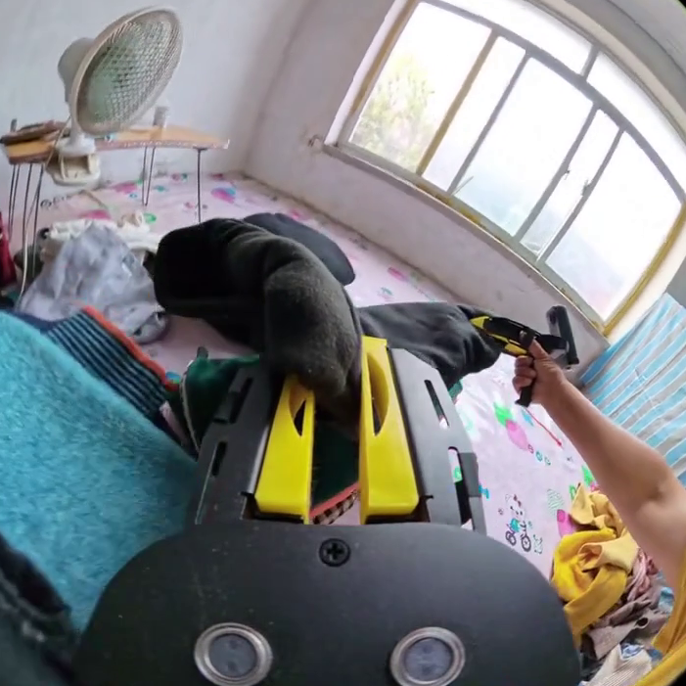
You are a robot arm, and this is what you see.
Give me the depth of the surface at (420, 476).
6.7 cm

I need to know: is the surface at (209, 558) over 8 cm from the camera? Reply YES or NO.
NO

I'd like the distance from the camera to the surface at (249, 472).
6.5 cm

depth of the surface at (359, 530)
5.0 cm

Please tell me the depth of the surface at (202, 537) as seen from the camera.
4.5 cm

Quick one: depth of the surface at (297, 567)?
4.3 cm

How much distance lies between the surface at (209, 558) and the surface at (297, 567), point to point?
1.8 cm

